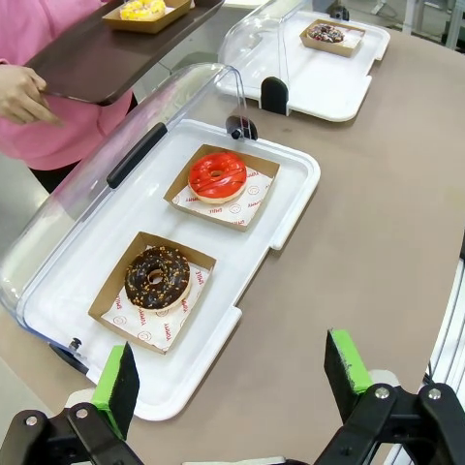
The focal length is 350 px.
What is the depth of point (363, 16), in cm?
237.1
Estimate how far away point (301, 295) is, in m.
0.455
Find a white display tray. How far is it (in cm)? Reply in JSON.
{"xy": [56, 300], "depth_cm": 49.6}
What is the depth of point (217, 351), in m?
0.410
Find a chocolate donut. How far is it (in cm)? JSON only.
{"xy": [157, 281], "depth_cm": 45.8}
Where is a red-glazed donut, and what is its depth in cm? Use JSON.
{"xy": [217, 178], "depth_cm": 53.0}
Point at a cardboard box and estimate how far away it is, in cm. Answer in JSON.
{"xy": [206, 210], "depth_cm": 53.0}
